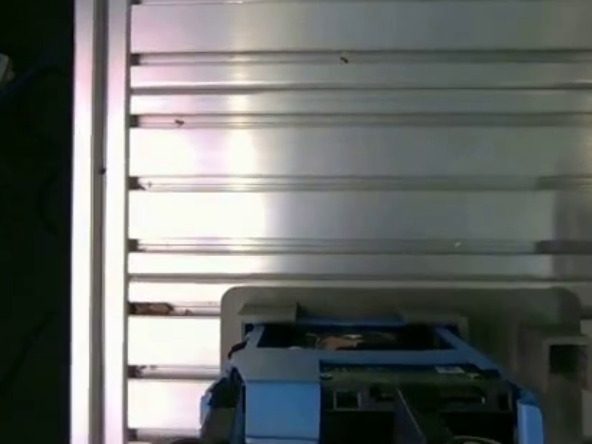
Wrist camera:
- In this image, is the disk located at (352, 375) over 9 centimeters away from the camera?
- yes
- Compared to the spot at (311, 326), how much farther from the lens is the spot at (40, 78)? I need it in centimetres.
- 87.7 centimeters
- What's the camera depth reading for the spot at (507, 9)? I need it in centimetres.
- 35.2 centimeters
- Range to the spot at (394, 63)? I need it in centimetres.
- 35.6 centimeters
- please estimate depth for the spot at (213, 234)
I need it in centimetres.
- 36.3 centimeters
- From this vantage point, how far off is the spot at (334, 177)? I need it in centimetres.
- 35.9 centimeters
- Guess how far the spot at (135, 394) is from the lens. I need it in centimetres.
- 36.6 centimeters
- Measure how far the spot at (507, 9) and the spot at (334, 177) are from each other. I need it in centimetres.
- 15.2 centimeters
